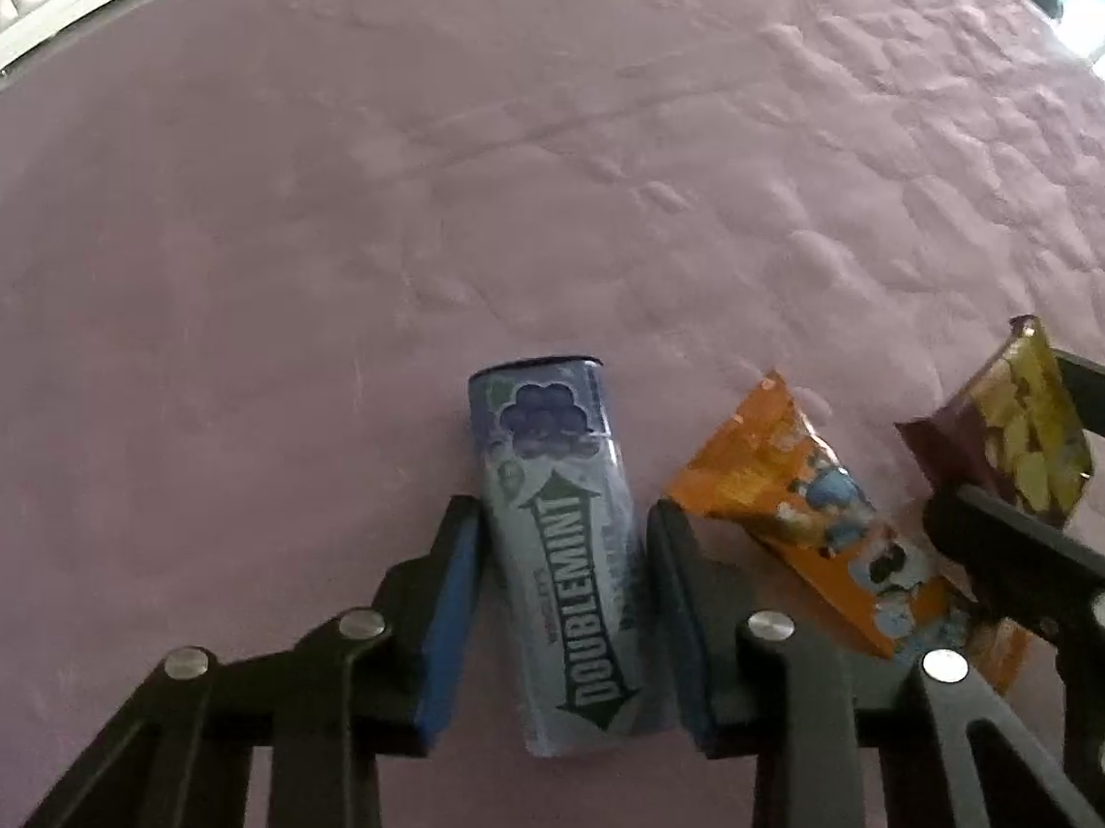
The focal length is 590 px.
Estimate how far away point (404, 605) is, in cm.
8.2
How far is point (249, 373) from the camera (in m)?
0.13
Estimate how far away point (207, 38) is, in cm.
18.9
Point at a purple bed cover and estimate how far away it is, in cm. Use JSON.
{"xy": [458, 116], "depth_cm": 17.2}
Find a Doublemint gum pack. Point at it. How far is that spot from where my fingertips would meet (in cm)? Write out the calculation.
Where the fingertips would meet: pixel (563, 512), depth ≈ 13.1 cm
Doublemint gum pack: pixel (561, 561), depth ≈ 10.4 cm
Ahead = object depth - fingertip depth = 10.4 - 13.1 = -2.7 cm
Right of the fingertips ≈ 0.0 cm
Down from the fingertips ≈ 0.2 cm
Straight-line distance = √(ahead² + right² + down²) = √((-2.7)² + 0.0² + 0.2²) = 2.7 cm
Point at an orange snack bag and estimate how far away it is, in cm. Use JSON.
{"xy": [806, 522], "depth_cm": 10.6}
